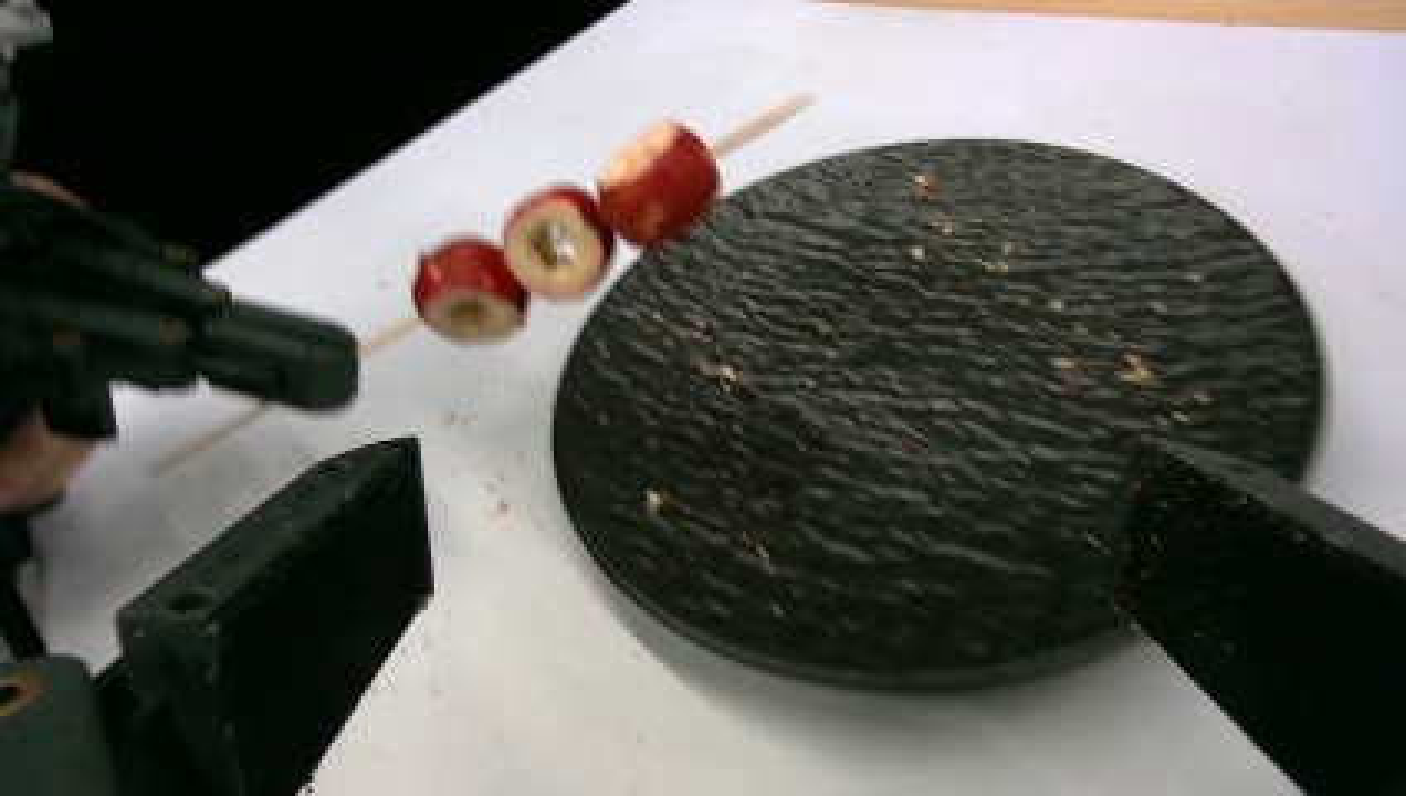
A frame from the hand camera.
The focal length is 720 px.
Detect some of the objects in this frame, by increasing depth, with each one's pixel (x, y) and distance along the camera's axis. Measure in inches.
1. red fruit piece: [664, 180]; 6.7 in
2. red fruit piece: [558, 243]; 7.3 in
3. red fruit piece: [465, 290]; 7.5 in
4. round black slate plate: [873, 419]; 8.3 in

